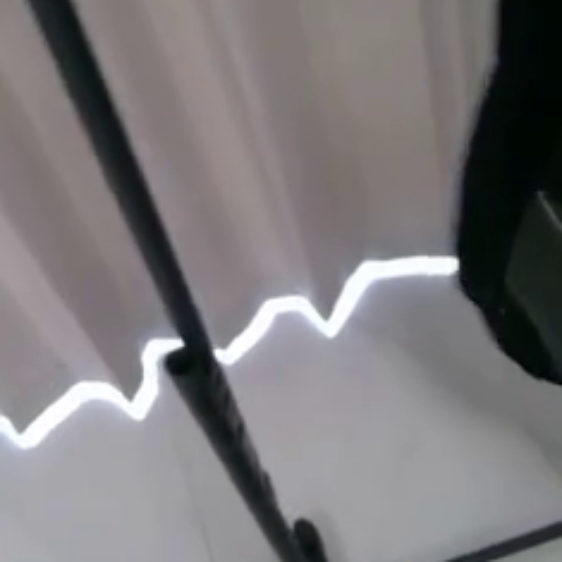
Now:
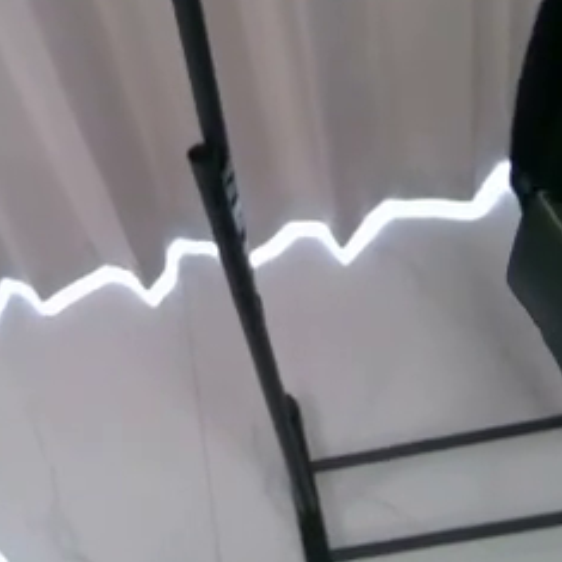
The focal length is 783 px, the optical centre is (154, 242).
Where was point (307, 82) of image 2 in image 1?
[263, 167]
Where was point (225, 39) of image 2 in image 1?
[170, 140]
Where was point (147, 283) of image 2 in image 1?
[128, 394]
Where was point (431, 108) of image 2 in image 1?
[396, 172]
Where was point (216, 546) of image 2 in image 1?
out of view
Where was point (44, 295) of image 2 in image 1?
[19, 425]
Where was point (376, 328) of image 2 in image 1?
[377, 412]
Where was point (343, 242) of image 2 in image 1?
[326, 313]
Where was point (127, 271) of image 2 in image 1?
[106, 384]
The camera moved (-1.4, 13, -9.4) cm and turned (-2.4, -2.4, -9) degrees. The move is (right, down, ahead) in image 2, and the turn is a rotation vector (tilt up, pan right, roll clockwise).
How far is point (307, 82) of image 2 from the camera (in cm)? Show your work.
In image 1: (263, 167)
Lens distortion: small
Without the rotation = (263, 167) rotated by (2.4, 2.4, 9) degrees = (310, 154)
Shift in y = 154 − 82 = 72 px
Pixels from centre = 154 − 242 = -88 px
Depth = (focal length × move down − pixels from centre × move ahead) / shift = (783 × 13 − (-88) × (-9.4)) / 72 = (10179 − 827.2) / 72 = 9351.8 / 72 = 129.9 cm
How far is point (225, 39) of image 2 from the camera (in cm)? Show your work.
In image 1: (170, 140)
Lens distortion: small
Without the rotation = (170, 140) rotated by (2.4, 2.4, 9) degrees = (221, 113)
Shift in y = 113 − 39 = 74 px
Pixels from centre = 113 − 242 = -129 px
Depth = (focal length × move down − pixels from centre × move ahead) / shift = (783 × 13 − (-129) × (-9.4)) / 74 = (10179 − 1212.6) / 74 = 8966.4 / 74 = 121.2 cm
